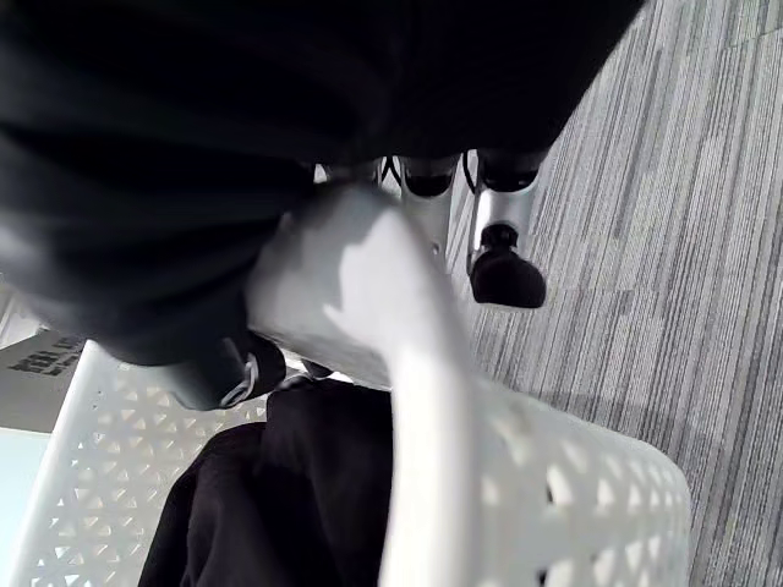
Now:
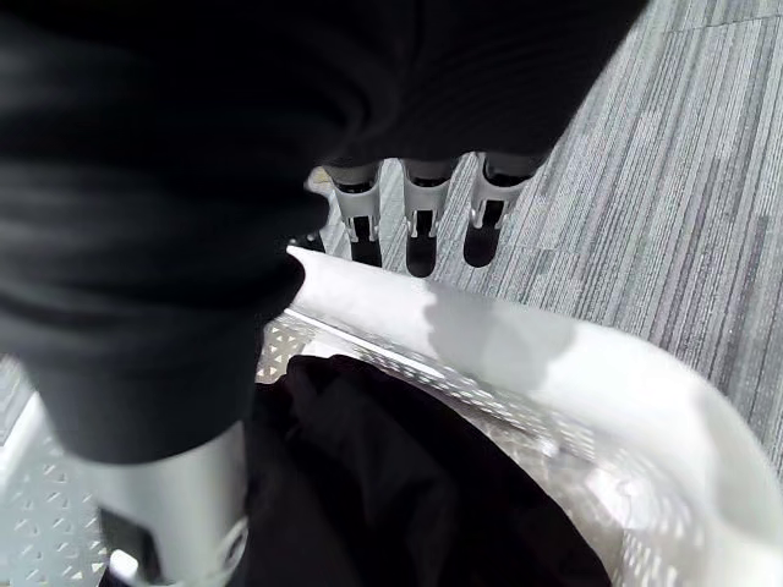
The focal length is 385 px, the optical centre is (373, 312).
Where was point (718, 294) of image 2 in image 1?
out of view
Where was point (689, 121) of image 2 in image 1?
[754, 141]
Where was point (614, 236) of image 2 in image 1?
[691, 270]
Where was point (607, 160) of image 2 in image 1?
[675, 194]
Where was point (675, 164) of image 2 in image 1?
[745, 189]
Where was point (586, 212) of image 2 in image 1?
[660, 249]
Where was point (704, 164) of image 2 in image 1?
[774, 185]
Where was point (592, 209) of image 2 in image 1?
[666, 246]
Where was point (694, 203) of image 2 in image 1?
[768, 228]
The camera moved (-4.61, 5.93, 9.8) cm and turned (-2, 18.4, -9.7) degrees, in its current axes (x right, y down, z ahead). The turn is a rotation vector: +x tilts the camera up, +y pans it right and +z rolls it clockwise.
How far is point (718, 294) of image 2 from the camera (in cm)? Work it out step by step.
In image 1: out of view, so can't triangulate
Depth ≈ 31.3 cm
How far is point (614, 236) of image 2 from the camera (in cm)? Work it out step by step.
In image 1: (691, 270)
Lens distortion: small
Without the rotation = (691, 270) rotated by (2, -18.4, 9.7) degrees = (526, 300)
Parallax in x = 526 - 614 = -88 px
Pixels from centre = 526 - 373 = 153 px
Depth = (focal length · move right - pixels from centre · move ahead) / parallax = (385 · (-4.61) - 153 · 9.8) / (-88) = (-1774.85 - 1499.4) / (-88) = -3274.25 / (-88) = 37.2 cm
